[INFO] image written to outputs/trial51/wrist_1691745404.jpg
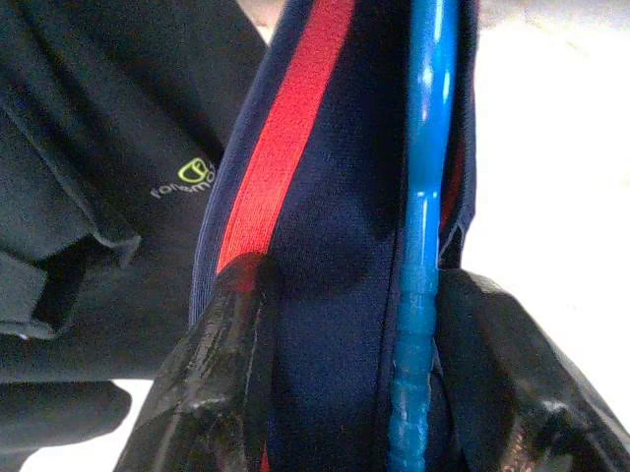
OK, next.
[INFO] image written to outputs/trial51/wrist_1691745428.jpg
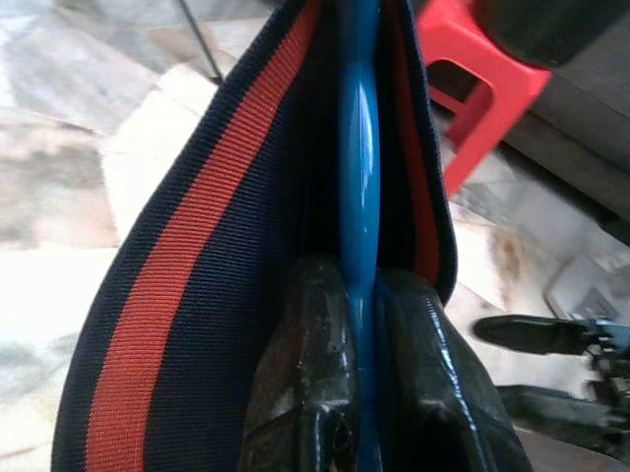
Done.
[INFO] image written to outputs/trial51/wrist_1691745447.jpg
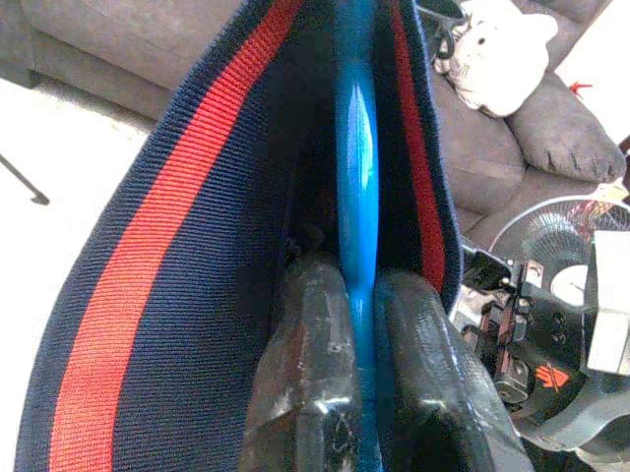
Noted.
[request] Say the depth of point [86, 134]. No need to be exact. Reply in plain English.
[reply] The distance from the camera to point [86, 134] is 1083 mm.
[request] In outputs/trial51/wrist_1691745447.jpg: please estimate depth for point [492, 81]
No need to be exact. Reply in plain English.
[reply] The distance between the lens and point [492, 81] is 743 mm.
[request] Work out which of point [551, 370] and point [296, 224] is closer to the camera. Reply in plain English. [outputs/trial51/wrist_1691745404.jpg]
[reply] Weighing point [551, 370] against point [296, 224] for camera distance, the nearer is point [551, 370].
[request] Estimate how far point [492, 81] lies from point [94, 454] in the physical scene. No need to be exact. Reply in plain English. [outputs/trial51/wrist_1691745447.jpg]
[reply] Between point [94, 454] and point [492, 81], the distance is 828 mm.
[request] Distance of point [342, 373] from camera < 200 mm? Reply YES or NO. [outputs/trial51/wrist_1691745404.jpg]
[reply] YES
